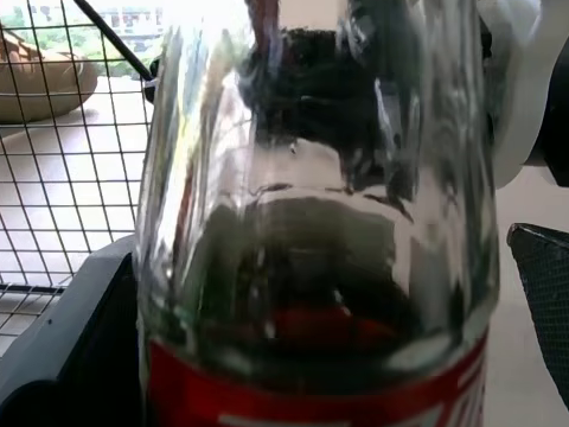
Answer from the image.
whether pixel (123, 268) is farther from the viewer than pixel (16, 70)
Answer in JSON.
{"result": false}

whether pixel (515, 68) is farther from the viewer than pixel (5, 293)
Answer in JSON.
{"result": false}

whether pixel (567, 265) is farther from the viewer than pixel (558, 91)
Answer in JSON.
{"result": false}

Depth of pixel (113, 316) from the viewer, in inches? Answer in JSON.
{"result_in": 2.7}

